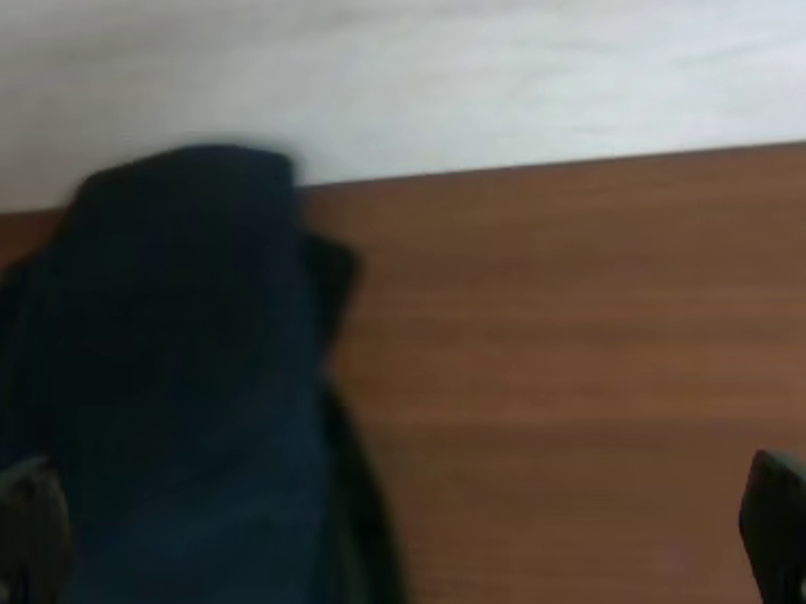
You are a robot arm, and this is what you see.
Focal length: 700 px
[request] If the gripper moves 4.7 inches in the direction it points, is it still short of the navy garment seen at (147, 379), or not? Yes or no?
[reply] yes
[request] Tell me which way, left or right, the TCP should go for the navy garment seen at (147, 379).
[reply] Left, judging by the image.
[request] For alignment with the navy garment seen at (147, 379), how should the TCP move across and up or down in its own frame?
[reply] Move 4.8 inches to the left and 5.0 inches down.
